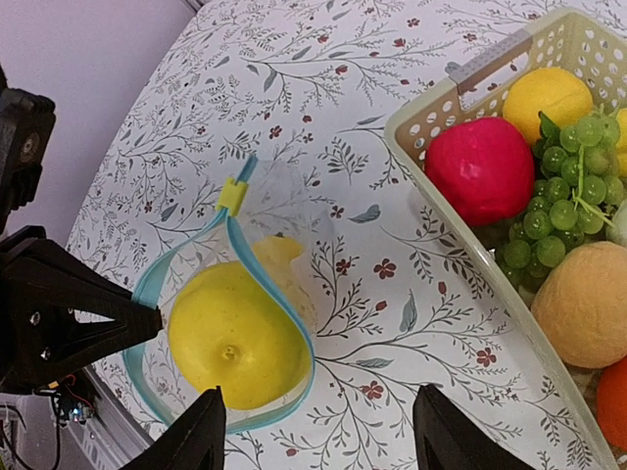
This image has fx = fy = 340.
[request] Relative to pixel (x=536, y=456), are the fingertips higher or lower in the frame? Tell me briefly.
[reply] In the frame, the fingertips appear higher than pixel (x=536, y=456).
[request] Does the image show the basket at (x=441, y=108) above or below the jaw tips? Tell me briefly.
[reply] The basket at (x=441, y=108) appears above the jaw tips in the image.
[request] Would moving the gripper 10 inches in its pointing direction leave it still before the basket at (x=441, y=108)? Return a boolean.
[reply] false
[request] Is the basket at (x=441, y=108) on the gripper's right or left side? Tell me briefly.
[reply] Looks like right.
